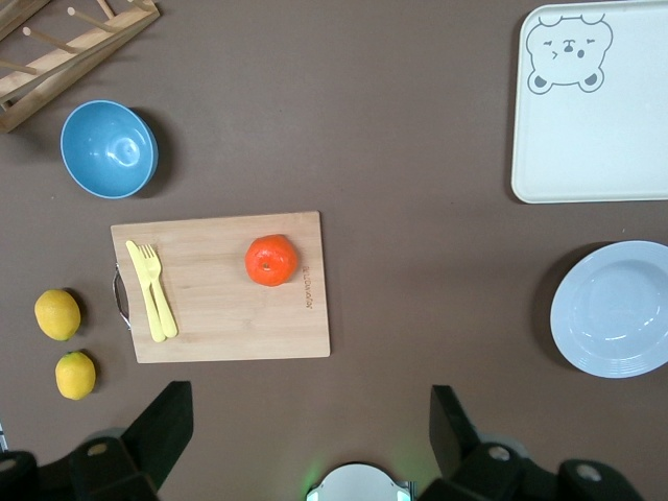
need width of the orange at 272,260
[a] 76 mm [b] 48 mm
a
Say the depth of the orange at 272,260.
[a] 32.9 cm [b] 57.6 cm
b
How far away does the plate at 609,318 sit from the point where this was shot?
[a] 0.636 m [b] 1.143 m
a
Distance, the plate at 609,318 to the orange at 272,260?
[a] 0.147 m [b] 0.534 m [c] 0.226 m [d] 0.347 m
b
